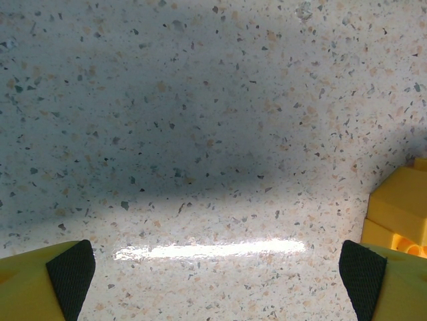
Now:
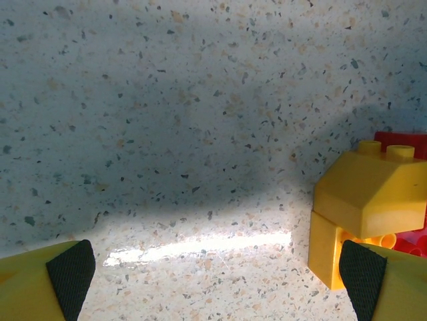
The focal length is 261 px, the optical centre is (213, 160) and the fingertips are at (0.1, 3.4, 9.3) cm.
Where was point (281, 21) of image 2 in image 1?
[358, 45]
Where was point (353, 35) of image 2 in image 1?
[418, 62]
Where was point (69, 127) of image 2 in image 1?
[170, 125]
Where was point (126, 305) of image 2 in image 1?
[194, 290]
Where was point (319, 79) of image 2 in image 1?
[384, 99]
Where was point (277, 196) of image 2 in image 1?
[337, 202]
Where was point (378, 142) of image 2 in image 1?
out of view
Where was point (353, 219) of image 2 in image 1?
[414, 227]
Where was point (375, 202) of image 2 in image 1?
out of view
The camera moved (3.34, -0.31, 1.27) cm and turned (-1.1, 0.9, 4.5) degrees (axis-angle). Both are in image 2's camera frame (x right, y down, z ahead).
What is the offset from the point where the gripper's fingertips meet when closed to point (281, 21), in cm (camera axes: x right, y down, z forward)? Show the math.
Match in image 1: (358, 45)
Lens distortion: small
Corrected for the turn = (358, 45) rotated by (1.1, -0.9, -4.5) degrees = (344, 29)
Disparity in x = 344 − 281 = 63 px
Pixels from centre = 344 − 213 = 131 px
Depth = (focal length × move right − pixels from centre × move ahead) / disparity = (261 × 3.34 − 131 × 1.27) / 63 = (871.74 − 166.37) / 63 = 705.37 / 63 = 11.2 cm
Right of the camera = (x − centre x) × depth / focal length = (281 − 213) × 11.2 / 261 = 2.9 cm
Down from the camera = (y − centre y) × depth / focal length = (21 − 160) × 11.2 / 261 = -6.0 cm
From the fingertips = (right, down, depth) − fingertips = (2.9, -6.0, 11.2) − (0.1, 3.4, 9.3) = (2.8, -9.4, 1.9) cm
If I closed now, would that point be between the fingertips? no
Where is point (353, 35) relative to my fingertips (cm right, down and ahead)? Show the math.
Match in image 1: (418, 62)
Lens distortion: small
Corrected for the turn = (418, 62) rotated by (1.1, -0.9, -4.5) degrees = (405, 42)
Disparity in x = 405 − 353 = 52 px
Pixels from centre = 405 − 213 = 192 px
Depth = (focal length × move right − pixels from centre × move ahead) / disparity = (261 × 3.34 − 192 × 1.27) / 52 = (871.74 − 243.84) / 52 = 627.9 / 52 = 12.1 cm
Right of the camera = (x − centre x) × depth / focal length = (353 − 213) × 12.1 / 261 = 6.5 cm
Down from the camera = (y − centre y) × depth / focal length = (35 − 160) × 12.1 / 261 = -5.8 cm
From the fingertips = (right, down, depth) − fingertips = (6.5, -5.8, 12.1) − (0.1, 3.4, 9.3) = (6.4, -9.2, 2.8) cm
If I closed now, would that point be between the fingertips? no
